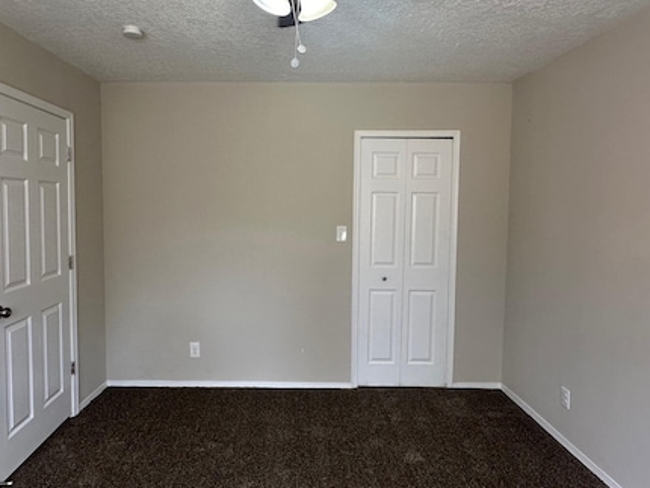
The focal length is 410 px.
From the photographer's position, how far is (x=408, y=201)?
10.6 feet

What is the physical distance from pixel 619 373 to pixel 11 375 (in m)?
3.11

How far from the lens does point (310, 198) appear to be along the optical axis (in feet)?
10.3

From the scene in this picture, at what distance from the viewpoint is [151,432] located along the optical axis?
8.42 feet

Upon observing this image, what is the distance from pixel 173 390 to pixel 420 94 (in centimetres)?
295

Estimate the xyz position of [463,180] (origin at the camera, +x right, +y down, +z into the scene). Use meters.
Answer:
(1.04, -0.49, 3.21)

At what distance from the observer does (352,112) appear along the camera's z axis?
3.11 metres

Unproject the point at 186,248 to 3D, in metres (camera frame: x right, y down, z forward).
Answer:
(-1.08, 0.03, 3.12)

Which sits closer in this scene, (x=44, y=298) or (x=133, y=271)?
(x=44, y=298)

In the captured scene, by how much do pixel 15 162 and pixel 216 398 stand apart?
205 cm

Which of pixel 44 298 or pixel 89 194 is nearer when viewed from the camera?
pixel 44 298

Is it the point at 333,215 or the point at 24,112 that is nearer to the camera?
the point at 24,112

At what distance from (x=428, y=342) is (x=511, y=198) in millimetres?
1269

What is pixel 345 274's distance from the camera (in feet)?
10.6

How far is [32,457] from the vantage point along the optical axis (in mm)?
2258

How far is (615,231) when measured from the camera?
2205mm

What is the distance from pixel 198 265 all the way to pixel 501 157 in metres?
2.45

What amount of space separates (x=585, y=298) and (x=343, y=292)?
1.54 meters

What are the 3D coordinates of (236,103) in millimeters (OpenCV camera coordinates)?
(-675, -1067, 3028)

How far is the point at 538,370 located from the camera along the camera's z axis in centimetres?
290

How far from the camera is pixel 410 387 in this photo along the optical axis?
336cm
